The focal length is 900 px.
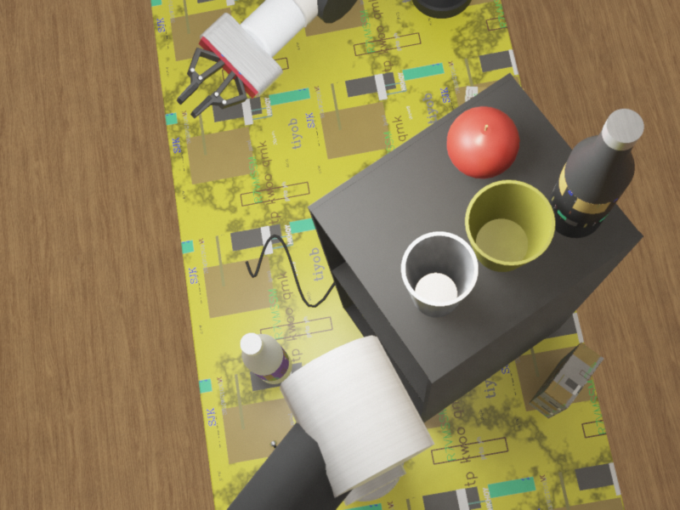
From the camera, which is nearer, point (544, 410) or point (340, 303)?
point (544, 410)

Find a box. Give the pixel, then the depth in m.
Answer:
(566,381), 1.275 m

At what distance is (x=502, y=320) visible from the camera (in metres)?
0.935

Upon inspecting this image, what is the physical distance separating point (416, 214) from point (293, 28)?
450 mm

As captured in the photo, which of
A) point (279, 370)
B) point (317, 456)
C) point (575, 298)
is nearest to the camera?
point (317, 456)

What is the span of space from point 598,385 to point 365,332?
106.4cm

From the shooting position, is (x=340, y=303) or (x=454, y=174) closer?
(x=454, y=174)

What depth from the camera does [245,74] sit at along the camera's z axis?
4.160 feet

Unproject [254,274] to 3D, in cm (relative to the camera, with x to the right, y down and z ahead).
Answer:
(-14.5, 3.4, 153.2)

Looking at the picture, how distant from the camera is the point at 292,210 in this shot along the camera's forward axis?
1562 mm

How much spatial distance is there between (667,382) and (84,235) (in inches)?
63.95

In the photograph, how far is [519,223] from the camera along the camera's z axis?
3.120 ft

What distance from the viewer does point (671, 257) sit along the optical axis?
239.8 cm

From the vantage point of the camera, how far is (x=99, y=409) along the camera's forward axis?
240.5 centimetres

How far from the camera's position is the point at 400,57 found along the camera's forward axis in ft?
5.322

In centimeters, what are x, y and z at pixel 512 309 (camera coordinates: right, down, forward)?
(17.9, 5.7, 93.7)

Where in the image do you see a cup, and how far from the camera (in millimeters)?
[439,272], 945 millimeters

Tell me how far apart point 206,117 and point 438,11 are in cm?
45.7

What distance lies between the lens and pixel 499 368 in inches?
55.76
